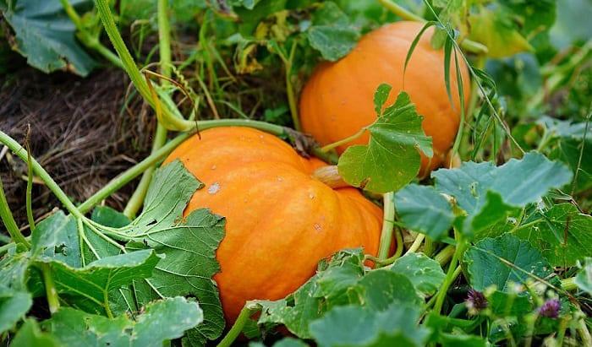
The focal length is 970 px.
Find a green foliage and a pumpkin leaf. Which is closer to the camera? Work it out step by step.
Green foliage: pixel (387, 148), depth ≈ 132.7 cm
Pumpkin leaf: pixel (337, 294), depth ≈ 113.6 cm
Depths: 113.6 < 132.7
Closer to the camera: pumpkin leaf
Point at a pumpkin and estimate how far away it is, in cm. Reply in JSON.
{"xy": [271, 213], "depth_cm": 132.3}
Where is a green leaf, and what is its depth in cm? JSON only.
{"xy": [498, 187], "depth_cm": 108.2}
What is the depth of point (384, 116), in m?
1.32
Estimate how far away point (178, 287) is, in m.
1.29
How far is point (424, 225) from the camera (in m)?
1.05
